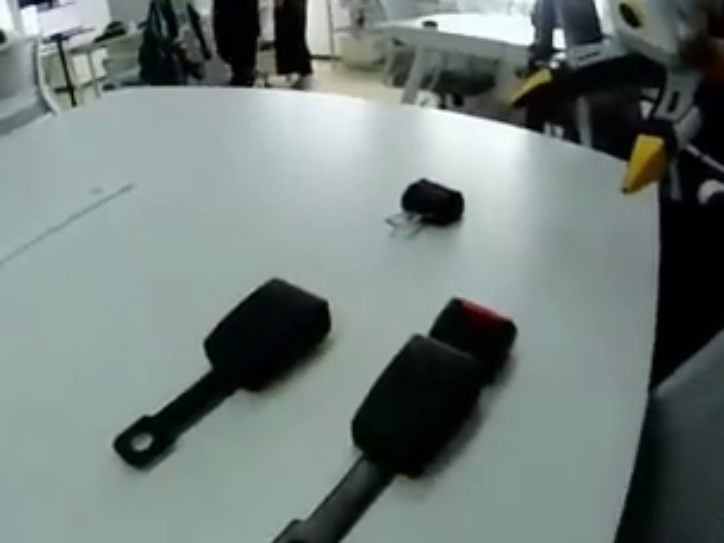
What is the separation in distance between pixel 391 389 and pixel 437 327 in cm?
6.7

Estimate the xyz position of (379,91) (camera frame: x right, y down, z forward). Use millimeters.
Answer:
(180, -1315, 3563)

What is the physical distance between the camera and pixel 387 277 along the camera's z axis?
39.5cm

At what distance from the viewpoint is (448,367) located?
272 mm

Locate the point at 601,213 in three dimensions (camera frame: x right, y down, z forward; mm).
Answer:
(268, -72, 516)

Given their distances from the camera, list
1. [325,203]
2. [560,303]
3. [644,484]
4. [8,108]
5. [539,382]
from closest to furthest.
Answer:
[644,484], [539,382], [560,303], [325,203], [8,108]

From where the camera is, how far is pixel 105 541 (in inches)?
7.96

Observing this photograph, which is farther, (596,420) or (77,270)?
(77,270)

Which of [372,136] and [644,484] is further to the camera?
[372,136]

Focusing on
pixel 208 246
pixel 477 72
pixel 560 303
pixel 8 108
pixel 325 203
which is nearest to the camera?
pixel 560 303

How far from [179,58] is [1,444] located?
2756 mm

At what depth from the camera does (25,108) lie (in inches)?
74.51

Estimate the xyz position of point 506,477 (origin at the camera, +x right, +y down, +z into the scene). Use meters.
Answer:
(0.082, 0.106, 0.250)

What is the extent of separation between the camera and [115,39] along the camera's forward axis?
3.026m

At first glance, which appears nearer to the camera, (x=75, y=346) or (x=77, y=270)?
(x=75, y=346)

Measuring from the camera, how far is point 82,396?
0.923 feet

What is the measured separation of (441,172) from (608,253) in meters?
0.209

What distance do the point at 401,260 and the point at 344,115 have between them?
41.0cm

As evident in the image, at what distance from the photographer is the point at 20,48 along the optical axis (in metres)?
1.807

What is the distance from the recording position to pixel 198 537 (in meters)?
0.211

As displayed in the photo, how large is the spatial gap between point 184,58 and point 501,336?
9.208ft

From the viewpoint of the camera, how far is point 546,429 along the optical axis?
0.910ft

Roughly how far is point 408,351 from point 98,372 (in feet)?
0.668
